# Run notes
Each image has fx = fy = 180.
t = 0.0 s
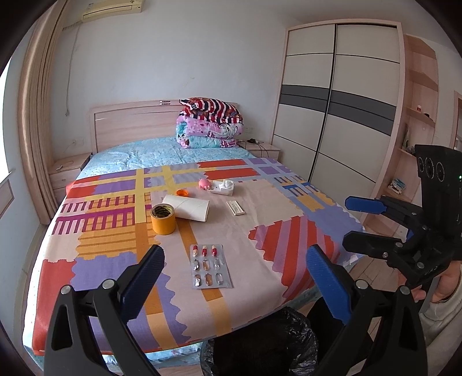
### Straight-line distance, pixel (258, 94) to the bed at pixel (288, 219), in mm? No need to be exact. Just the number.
2263

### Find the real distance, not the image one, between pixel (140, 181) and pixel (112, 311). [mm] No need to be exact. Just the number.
479

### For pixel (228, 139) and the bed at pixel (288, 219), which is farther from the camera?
pixel (228, 139)

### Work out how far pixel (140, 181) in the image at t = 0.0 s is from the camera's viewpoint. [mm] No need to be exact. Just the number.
459

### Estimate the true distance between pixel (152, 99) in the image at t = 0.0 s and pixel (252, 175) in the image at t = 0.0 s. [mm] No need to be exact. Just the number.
1739

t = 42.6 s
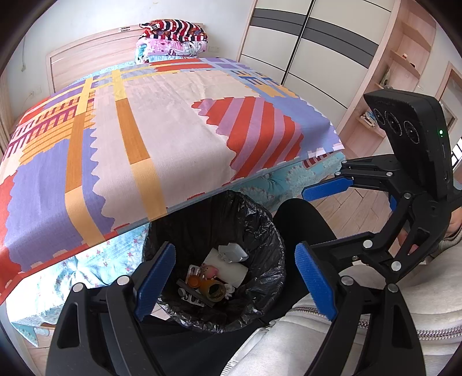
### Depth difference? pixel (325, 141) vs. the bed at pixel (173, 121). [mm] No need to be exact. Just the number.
152

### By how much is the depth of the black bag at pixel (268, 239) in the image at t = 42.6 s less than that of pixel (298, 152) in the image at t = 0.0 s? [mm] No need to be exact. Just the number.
1862

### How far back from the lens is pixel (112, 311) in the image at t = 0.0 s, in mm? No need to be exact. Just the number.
47

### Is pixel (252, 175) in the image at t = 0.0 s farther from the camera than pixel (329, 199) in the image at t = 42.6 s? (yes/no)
No.

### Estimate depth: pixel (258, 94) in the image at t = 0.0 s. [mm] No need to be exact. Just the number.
2117

